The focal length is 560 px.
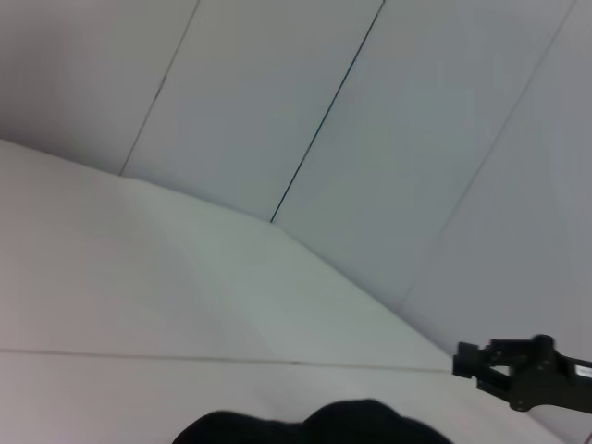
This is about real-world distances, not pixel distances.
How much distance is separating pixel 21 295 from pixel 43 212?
0.696ft

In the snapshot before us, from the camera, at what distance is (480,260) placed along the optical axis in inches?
38.38

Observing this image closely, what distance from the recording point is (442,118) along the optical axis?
1.063 meters

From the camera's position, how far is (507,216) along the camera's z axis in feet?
3.153

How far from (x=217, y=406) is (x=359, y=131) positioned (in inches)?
32.19

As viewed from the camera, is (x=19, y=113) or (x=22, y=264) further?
(x=19, y=113)

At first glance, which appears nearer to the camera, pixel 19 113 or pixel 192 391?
pixel 192 391

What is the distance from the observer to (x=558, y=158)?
3.044ft

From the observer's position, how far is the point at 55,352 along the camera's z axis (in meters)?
0.414

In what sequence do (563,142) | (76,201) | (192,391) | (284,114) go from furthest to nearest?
(284,114), (563,142), (76,201), (192,391)

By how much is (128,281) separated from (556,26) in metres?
0.825

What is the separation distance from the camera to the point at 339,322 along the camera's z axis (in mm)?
838

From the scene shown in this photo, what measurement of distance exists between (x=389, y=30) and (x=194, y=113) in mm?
448

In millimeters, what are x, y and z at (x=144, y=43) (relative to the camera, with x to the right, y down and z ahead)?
(-233, -294, 916)

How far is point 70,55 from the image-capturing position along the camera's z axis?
856mm

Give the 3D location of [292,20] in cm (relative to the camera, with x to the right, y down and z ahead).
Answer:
(0.6, -38.4, 106.4)

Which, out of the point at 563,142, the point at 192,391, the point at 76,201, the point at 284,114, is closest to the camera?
the point at 192,391

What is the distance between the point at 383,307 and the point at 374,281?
5.7 cm

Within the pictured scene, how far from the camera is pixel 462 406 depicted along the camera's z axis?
0.759 m

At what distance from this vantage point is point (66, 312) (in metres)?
0.476

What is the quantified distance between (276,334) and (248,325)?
0.039 meters

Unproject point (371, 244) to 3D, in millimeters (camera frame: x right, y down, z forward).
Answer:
(161, 39, 1110)

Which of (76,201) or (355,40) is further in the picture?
(355,40)
